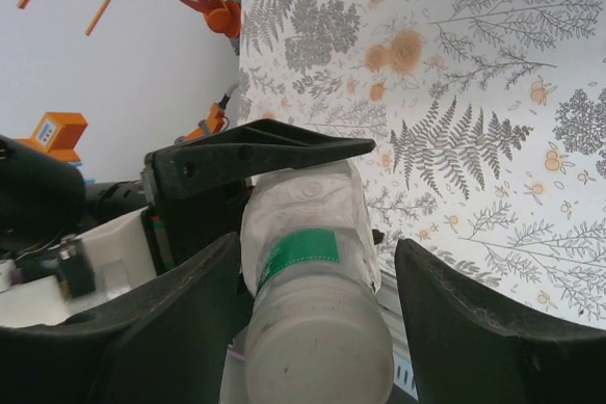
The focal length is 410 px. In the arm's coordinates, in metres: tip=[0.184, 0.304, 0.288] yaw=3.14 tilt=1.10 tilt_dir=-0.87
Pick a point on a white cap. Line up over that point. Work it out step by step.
White cap: pixel (318, 360)
Going straight down, the gripper lands at: (317, 245)
Offset right in the picture ≈ 0.040 m
Offset up in the picture ≈ -0.017 m
Picture right, in the arm's axes = (cos(yaw), sin(yaw)) = (cos(3.14), sin(3.14)) = (-1.000, 0.002)
Picture up, in the arm's axes = (-sin(yaw), cos(yaw)) = (-0.002, -1.000)
Move = offset right * picture right + offset up * picture up = 0.040 * (-1.000, 0.002) + (-0.017) * (-0.002, -1.000) = (-0.040, 0.017) m
Goal = tip + move = (0.184, 0.304) + (-0.040, 0.017) = (0.144, 0.321) m
Length of the move = sqrt((-0.040)^2 + 0.017^2) = 0.043 m
Already lined up (within 0.02 m)? 0.043 >= 0.02, so no
